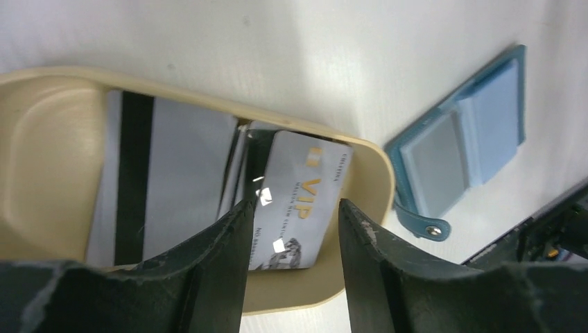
The length of the pale VIP credit card at pixel (299, 191) is about 8.4 cm.
A string stretched from the pale VIP credit card at pixel (299, 191) to the tan tray at pixel (52, 96) would measure 12.2 cm.
